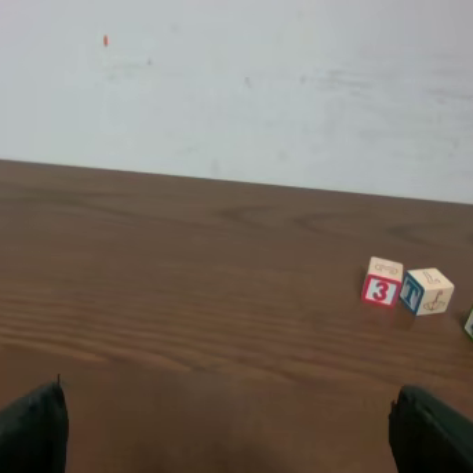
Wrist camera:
The side-to-side move that centers the gripper on the red-faced cube at (382, 283) is 132 mm to the right.
Along the tool axis, the red-faced cube at (382, 283) sits beyond the tool tip by 267 mm.
